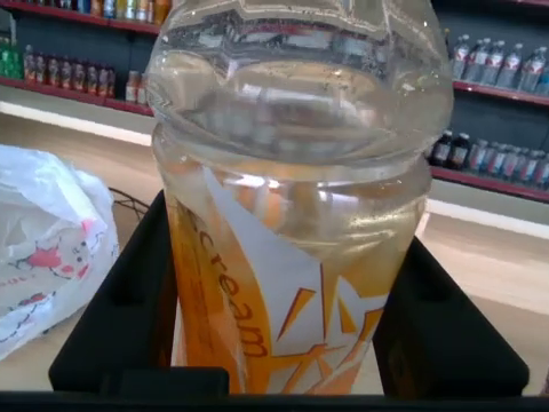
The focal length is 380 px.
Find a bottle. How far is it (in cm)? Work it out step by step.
Location: (511, 64)
Opposite edges: (504, 87), (518, 43)
Size in pixels = √((518 - 504)² + (87 - 43)²) = 46 px
Actual size ≈ 19.6 cm
Depth = focal length · actual size / size in pixels = 380 · 19.6 / 46 = 161.9 cm
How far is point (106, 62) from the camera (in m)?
2.041
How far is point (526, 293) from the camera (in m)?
0.599
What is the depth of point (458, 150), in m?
1.738
